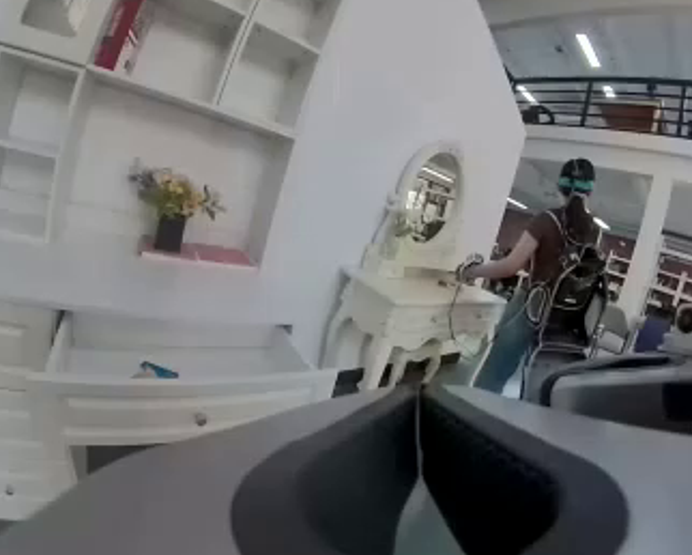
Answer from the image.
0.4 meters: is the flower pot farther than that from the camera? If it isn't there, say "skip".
yep
